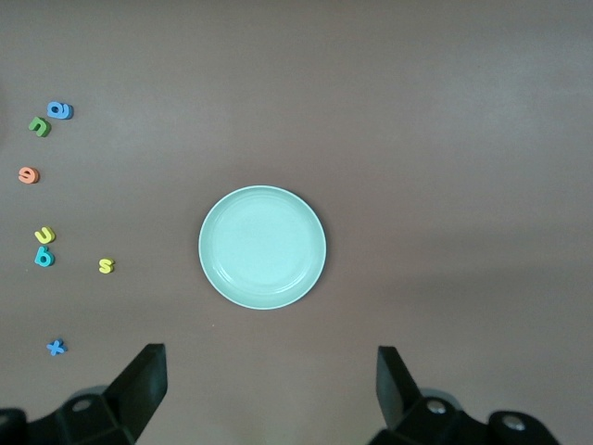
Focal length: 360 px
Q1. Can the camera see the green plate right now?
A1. Yes.

